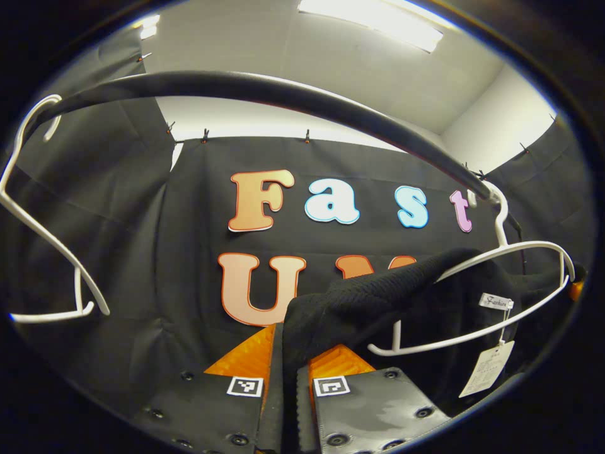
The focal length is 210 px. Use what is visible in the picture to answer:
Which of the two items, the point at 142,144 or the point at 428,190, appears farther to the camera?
the point at 428,190

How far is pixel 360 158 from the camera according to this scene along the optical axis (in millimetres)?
949

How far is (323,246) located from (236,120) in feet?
4.03

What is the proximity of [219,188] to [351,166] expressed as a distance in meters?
0.63

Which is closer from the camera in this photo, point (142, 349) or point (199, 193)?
point (142, 349)

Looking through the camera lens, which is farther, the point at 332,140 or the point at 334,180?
the point at 332,140

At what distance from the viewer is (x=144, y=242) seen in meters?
0.62

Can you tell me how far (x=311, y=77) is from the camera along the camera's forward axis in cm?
140.7

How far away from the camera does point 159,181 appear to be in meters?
0.73

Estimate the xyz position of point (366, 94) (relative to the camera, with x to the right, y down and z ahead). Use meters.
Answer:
(0.651, -1.471, 1.497)

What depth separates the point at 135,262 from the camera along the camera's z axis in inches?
21.83

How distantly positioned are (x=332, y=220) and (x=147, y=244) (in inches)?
29.88

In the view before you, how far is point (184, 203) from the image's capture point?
0.78 m

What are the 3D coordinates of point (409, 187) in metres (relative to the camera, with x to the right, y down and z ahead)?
(0.524, -0.218, 0.873)

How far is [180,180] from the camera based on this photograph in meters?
0.82

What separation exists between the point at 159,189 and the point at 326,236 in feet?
2.57

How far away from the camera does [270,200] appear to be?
79.6 cm
